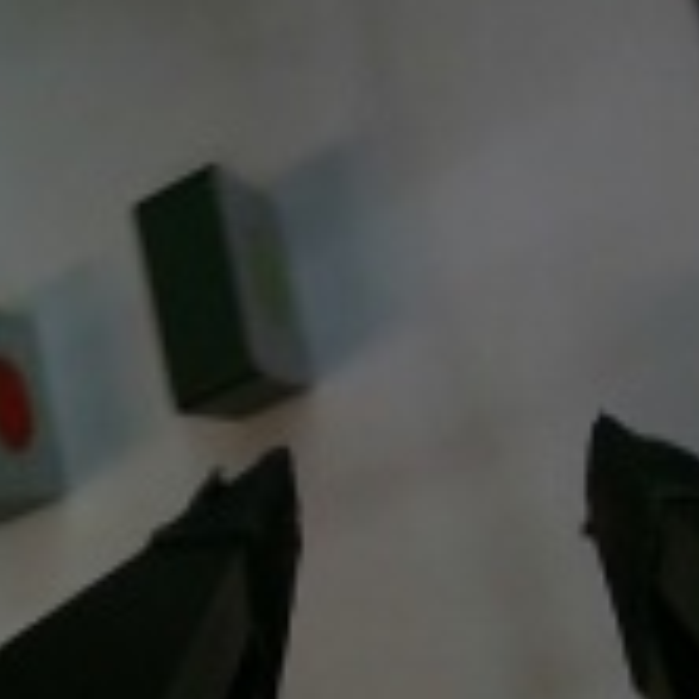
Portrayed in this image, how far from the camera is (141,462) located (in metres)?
0.251

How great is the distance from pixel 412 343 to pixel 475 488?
3.0 cm

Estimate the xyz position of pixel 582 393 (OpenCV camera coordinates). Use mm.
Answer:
(53, 8, 222)

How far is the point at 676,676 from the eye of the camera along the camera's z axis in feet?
0.386

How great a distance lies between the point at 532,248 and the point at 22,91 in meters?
0.141

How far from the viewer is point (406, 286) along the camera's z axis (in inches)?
9.27

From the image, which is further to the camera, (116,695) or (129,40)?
(129,40)

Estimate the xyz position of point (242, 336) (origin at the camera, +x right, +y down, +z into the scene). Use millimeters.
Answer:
(-22, -2, 207)

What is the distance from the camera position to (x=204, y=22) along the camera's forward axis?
256 millimetres

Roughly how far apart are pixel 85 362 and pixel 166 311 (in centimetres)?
5.4

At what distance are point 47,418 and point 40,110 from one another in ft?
0.205

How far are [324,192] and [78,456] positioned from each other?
0.268 ft

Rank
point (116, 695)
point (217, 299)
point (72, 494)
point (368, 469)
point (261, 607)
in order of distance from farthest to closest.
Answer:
point (72, 494)
point (368, 469)
point (217, 299)
point (261, 607)
point (116, 695)

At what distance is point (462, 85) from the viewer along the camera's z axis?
23.6cm

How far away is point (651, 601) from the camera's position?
0.398 ft

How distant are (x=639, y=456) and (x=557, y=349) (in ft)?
0.327

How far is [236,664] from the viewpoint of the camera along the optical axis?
11.0 centimetres

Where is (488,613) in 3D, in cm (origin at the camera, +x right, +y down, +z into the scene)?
(3.2, 4.5, 22.4)

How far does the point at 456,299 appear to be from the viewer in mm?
232

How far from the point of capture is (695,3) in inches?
8.75

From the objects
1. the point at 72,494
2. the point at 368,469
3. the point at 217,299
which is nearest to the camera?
the point at 217,299

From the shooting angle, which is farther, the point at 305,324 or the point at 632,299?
the point at 305,324

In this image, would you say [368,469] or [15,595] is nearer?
[368,469]
